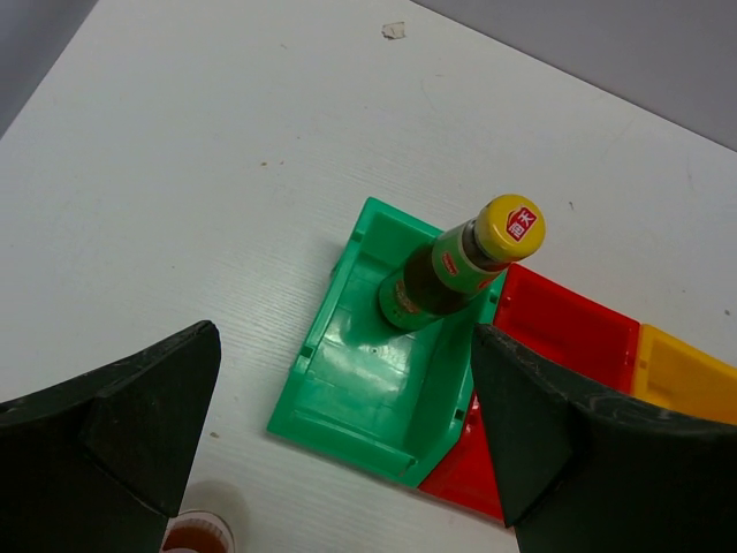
1. Give me the depth of point <151, 325>.
Point <151, 325> appears at a camera distance of 353 millimeters.
2. Is point <504, 439> less than 300 millimeters from the camera? Yes or no?
yes
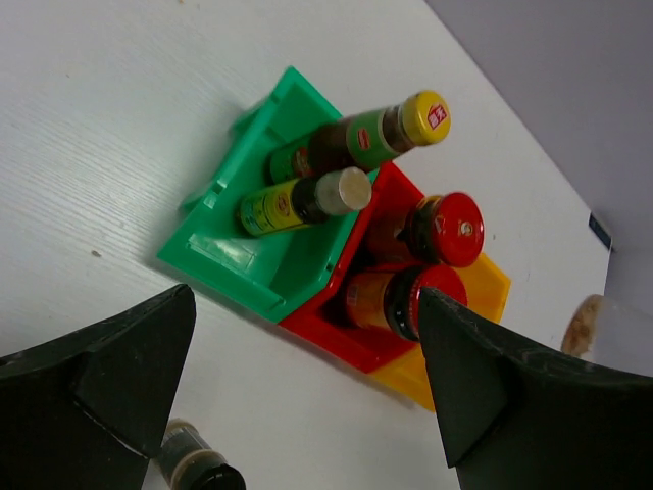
3. Give me the depth of point <339, 307>.
Point <339, 307> appears at a camera distance of 393 millimeters.
4. Is point <256, 230> less than 200 millimeters from the camera? Yes or no?
no
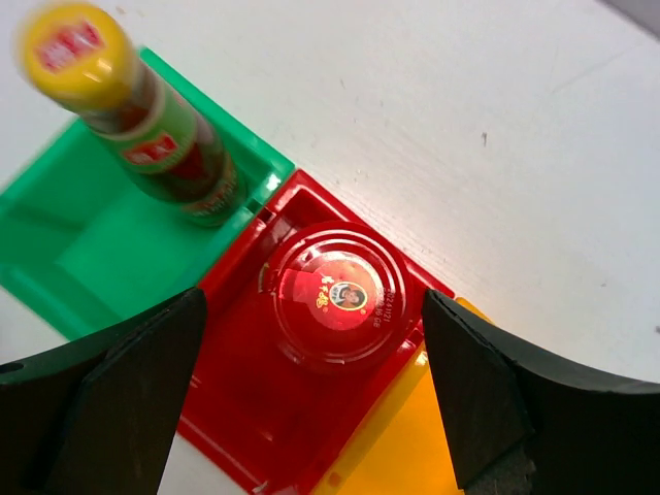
5. Give me the depth of point <328, 350>.
Point <328, 350> appears at a camera distance of 168 millimeters.
6. Is point <252, 276> less than 670 millimeters from the camera? Yes or no?
yes
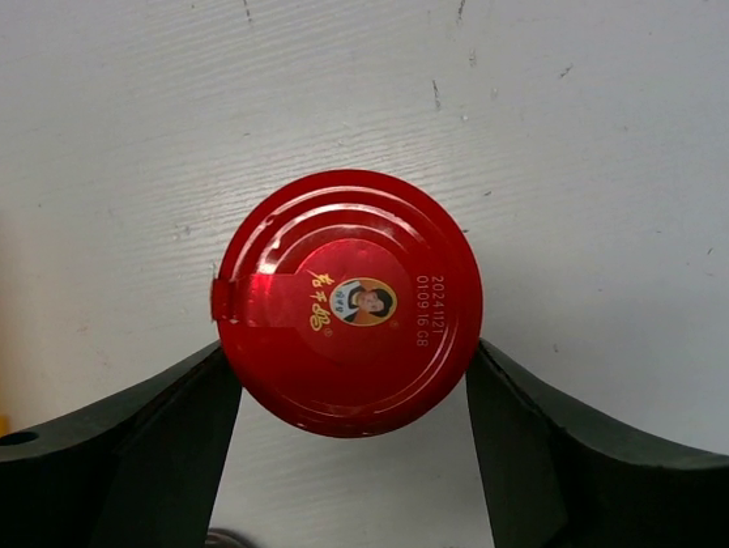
7. Give me the depth of point <328, 115>.
Point <328, 115> appears at a camera distance of 259 millimeters.
8. Is point <162, 496> less than 60 millimeters from the camera? Yes or no?
no
